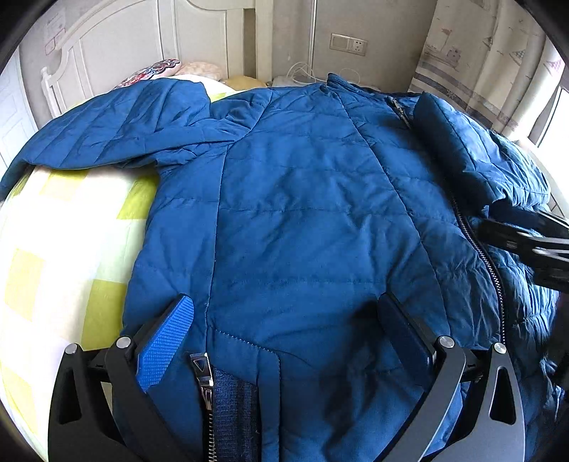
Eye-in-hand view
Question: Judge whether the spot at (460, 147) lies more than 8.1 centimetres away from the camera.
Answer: yes

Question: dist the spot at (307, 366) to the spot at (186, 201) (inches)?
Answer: 4.7

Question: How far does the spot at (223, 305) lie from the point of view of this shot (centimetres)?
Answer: 9.7

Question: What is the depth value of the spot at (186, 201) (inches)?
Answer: 5.2

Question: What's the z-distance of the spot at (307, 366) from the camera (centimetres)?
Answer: 8.2

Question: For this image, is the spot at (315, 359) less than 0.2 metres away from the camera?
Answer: yes

